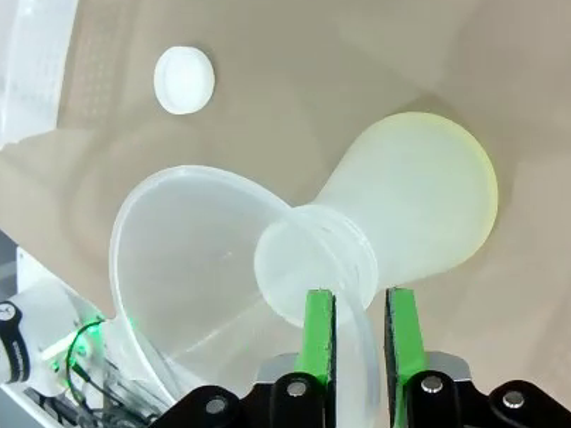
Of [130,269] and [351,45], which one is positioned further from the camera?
[351,45]

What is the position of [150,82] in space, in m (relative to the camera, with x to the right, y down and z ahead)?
(-0.117, -0.111, 0.420)

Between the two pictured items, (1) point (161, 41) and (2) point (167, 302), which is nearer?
(2) point (167, 302)

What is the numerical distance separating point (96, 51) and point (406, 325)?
0.424 m

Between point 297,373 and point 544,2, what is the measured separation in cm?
27.1

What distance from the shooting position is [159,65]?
15.83 inches

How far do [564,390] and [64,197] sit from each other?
1.620 feet

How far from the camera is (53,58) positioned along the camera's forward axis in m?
0.452

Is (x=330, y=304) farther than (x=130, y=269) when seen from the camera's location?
No

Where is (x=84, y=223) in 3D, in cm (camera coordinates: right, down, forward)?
(-20.9, 1.2, 50.4)

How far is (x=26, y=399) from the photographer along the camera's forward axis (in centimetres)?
85.9

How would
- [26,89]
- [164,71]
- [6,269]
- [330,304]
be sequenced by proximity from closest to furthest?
[330,304]
[164,71]
[26,89]
[6,269]

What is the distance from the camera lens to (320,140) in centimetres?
35.5

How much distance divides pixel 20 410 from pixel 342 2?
0.942 meters

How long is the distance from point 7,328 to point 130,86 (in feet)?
1.464

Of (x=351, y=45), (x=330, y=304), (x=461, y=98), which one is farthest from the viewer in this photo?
(x=351, y=45)

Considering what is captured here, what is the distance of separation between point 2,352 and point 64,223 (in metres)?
0.275

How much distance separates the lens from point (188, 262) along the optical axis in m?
0.170

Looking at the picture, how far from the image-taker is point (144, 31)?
41.3 centimetres

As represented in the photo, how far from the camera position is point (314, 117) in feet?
1.160

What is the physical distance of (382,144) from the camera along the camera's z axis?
0.293 metres

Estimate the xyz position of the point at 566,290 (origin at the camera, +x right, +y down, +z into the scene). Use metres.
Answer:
(0.179, 0.051, 0.293)

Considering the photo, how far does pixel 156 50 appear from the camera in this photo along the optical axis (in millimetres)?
410
